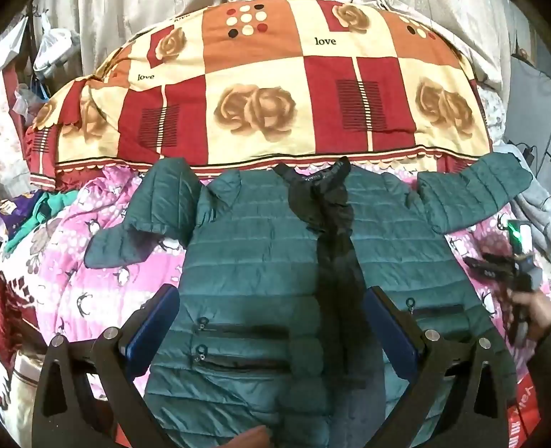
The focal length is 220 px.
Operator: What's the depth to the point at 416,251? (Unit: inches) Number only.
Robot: 10.7
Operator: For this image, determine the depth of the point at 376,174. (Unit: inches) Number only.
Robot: 18.7
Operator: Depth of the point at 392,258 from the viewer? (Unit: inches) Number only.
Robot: 10.4
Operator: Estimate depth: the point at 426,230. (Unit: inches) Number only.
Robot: 12.3
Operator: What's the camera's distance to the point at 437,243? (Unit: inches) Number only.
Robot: 11.3
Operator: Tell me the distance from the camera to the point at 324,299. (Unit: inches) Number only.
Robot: 9.2
